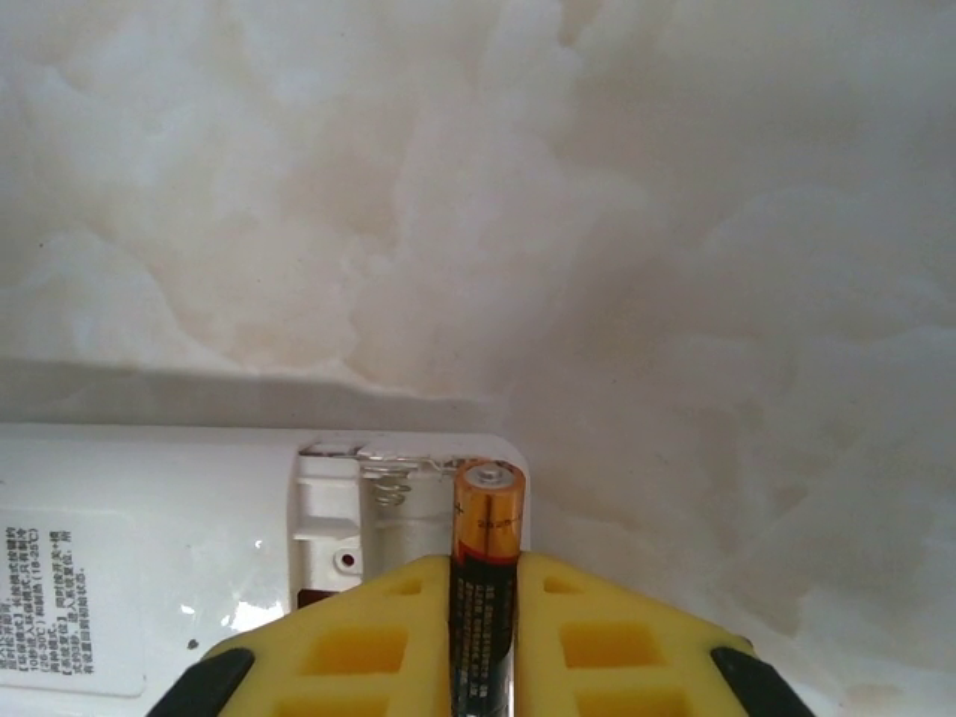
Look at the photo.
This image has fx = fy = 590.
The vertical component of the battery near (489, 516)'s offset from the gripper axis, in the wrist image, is 17mm up.
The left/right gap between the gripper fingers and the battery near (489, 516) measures 1mm to the right.
